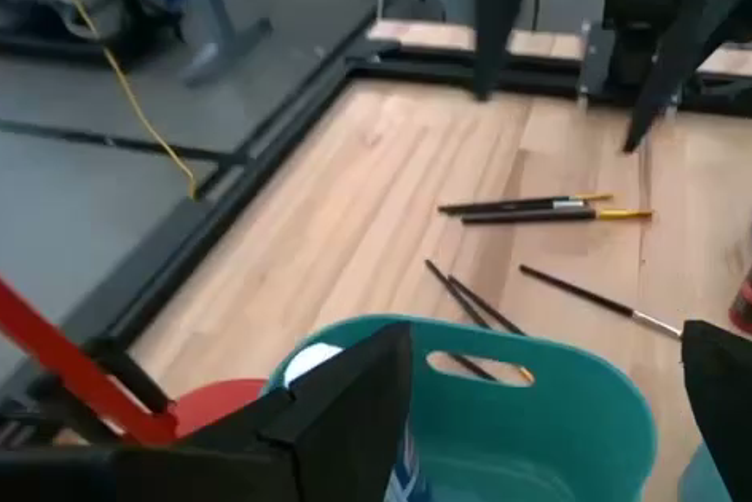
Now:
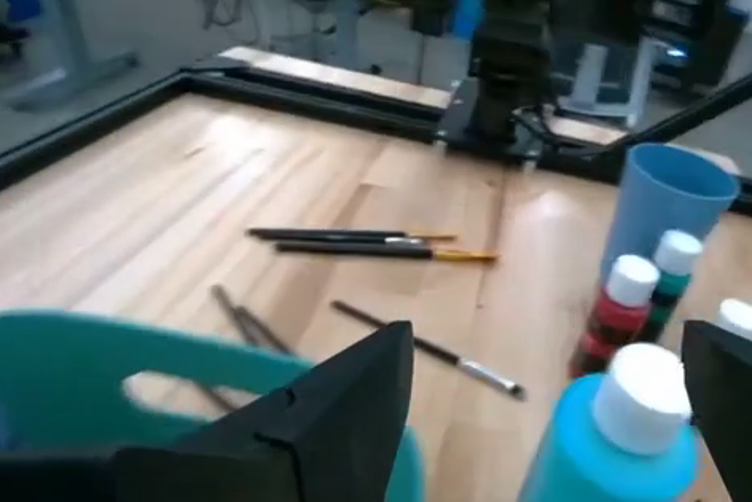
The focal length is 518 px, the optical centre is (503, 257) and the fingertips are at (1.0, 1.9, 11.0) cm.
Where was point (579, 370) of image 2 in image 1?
[742, 317]
